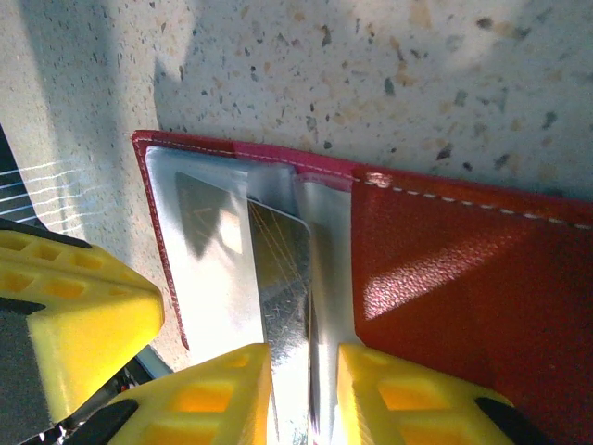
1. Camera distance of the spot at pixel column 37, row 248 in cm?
Measured from the camera, the spot at pixel column 37, row 248 is 12.0 cm away.
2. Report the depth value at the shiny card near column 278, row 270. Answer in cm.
The shiny card near column 278, row 270 appears at a camera distance of 9.1 cm.
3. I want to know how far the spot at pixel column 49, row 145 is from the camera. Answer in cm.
The distance from the camera to the spot at pixel column 49, row 145 is 27.9 cm.
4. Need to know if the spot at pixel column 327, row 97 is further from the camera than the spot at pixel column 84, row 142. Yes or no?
no
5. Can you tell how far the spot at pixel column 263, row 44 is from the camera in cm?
From where the picture was taken, the spot at pixel column 263, row 44 is about 8.3 cm away.
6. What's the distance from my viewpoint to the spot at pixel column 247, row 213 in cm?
In this image, the depth of the spot at pixel column 247, row 213 is roughly 8.9 cm.
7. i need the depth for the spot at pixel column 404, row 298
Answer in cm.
The spot at pixel column 404, row 298 lies at roughly 7.1 cm from the camera.
